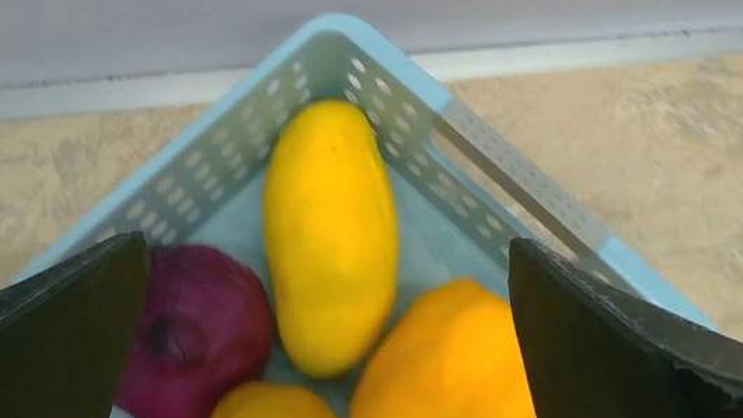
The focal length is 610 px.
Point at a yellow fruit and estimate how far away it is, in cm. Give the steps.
Location: (328, 192)
Endpoints: (323, 101), (338, 373)
Size in pixels = √((338 - 323)² + (373 - 101)²) = 272 px
Actual size ≈ 11.7 cm
Depth = focal length · actual size / size in pixels = 610 · 11.7 / 272 = 26.2 cm
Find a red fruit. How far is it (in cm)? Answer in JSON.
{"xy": [205, 328], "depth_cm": 23.6}
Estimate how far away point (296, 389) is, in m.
0.23
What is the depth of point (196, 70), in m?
0.34
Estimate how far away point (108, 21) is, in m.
0.30
